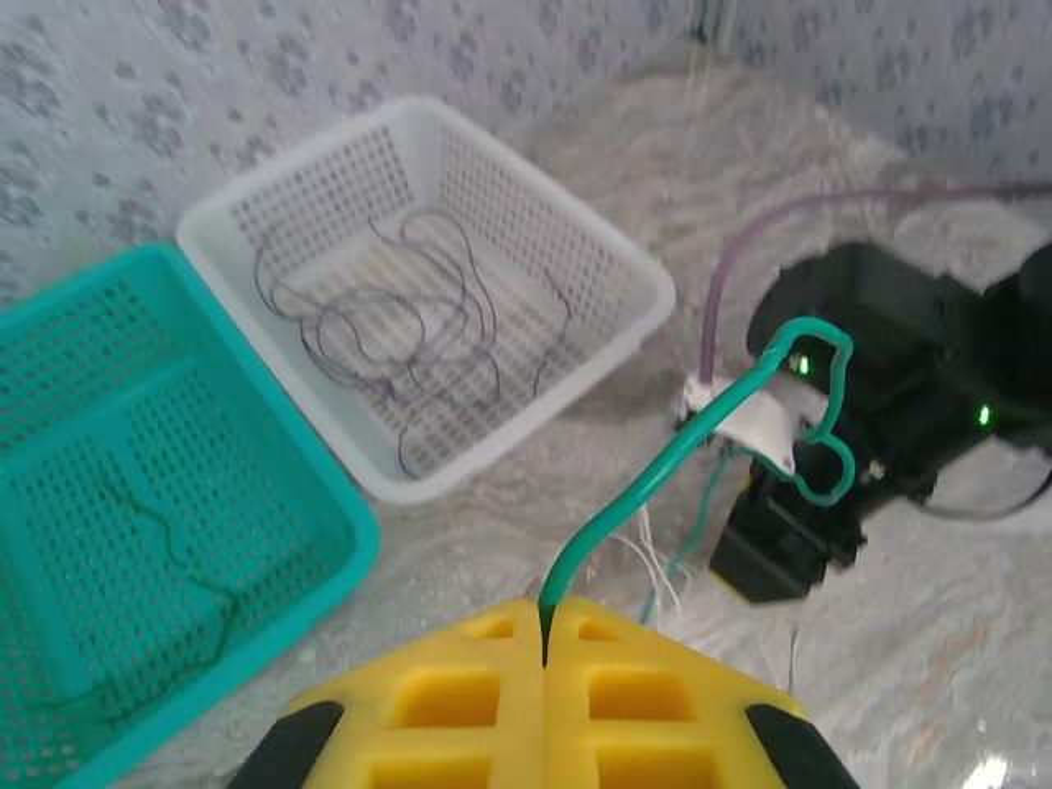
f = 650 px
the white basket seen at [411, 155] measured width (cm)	26
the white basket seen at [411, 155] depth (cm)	62
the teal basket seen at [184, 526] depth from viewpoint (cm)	49
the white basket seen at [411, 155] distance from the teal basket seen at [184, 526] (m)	0.39
